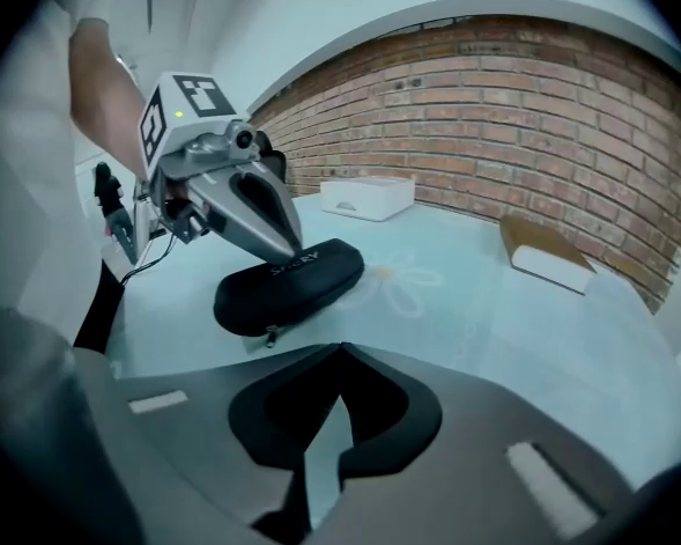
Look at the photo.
**hey which is further back, point column 274, row 303 or the printed daisy @ column 407, row 280**
printed daisy @ column 407, row 280

**Please tell me the depth of point column 429, row 111 as seen from the camera. Use centimetres. Digits only.**
40.9

**Report the depth value at the white box @ column 369, row 196. Use centimetres. Digits only.**
37.8

**At what distance from the camera does point column 380, row 331 appear? Use centimetres. Digits only.**
16.1

**How far apart, point to point, are the printed daisy @ column 407, row 280 and point column 380, row 331? Use centimetres. Digits only.**
9.0

**For this image, is point column 364, row 168 less than 100 centimeters away from the camera?**
Yep.

**which is nearer, point column 443, row 113 or point column 506, row 259**
point column 506, row 259

